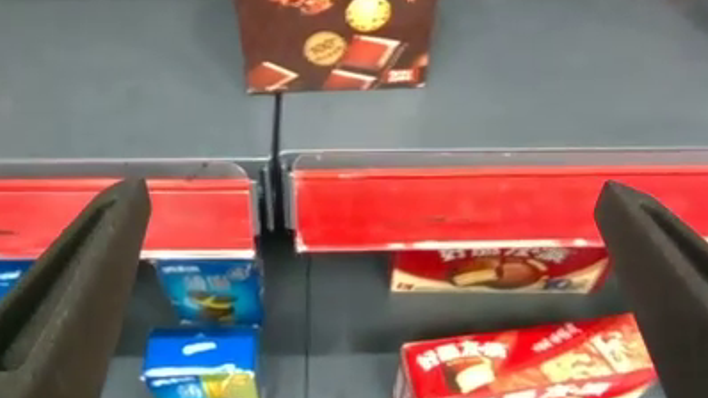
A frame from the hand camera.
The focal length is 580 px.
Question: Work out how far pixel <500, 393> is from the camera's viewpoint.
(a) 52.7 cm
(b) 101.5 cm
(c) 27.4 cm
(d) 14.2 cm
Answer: (a) 52.7 cm

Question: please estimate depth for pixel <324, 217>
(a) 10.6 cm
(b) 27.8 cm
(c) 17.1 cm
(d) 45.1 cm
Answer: (b) 27.8 cm

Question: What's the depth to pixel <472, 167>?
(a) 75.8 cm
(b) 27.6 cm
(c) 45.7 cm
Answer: (b) 27.6 cm

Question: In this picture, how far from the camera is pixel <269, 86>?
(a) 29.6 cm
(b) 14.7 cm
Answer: (a) 29.6 cm

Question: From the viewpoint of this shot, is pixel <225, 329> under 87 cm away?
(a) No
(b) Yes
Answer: (b) Yes

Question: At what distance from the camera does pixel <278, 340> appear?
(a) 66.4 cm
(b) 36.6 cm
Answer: (a) 66.4 cm

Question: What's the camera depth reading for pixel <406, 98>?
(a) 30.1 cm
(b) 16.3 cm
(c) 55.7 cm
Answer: (a) 30.1 cm

